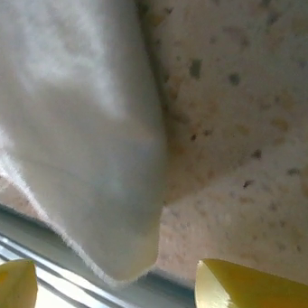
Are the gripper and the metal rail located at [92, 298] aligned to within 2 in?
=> no
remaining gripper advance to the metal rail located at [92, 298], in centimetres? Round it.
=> 7 cm
